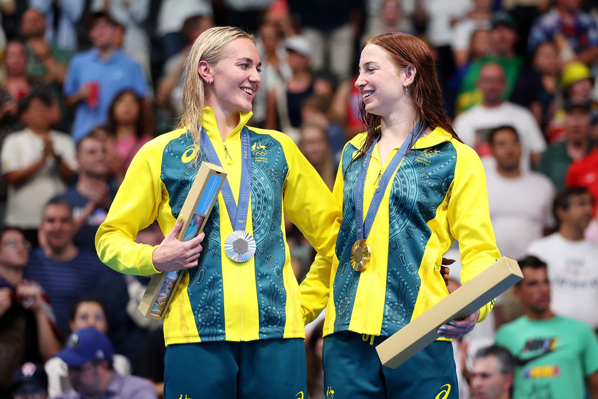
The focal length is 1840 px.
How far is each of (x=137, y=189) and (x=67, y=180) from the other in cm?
944

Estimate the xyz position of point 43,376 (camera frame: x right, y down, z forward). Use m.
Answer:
(-1.58, 1.10, 11.41)

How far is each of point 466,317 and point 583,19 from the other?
1529 cm

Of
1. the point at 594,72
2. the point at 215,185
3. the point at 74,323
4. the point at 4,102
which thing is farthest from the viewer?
the point at 594,72

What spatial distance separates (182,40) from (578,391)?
361 inches

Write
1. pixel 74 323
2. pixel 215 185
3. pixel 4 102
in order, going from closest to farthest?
pixel 215 185
pixel 74 323
pixel 4 102

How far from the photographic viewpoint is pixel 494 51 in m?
19.3

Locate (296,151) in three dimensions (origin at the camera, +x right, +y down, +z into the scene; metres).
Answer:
(-0.01, -0.20, 7.56)

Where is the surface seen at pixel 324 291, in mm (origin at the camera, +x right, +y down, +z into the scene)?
(108, 386, 7720)

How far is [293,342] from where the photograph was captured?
697 cm

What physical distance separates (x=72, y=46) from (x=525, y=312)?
30.0 ft

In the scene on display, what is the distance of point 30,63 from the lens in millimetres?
18968

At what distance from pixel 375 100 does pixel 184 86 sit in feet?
2.59

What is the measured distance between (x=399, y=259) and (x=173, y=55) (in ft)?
44.3

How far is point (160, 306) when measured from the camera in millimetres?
6965

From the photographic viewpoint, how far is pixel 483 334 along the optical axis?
1383 centimetres

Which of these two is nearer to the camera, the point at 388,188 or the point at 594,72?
the point at 388,188

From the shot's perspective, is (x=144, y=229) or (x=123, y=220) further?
(x=144, y=229)

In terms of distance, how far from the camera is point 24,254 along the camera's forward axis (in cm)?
1321

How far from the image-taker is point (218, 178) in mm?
6695

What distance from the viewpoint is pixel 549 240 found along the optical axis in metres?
14.6

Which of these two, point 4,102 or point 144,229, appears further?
point 4,102

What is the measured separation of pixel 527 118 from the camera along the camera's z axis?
57.9ft
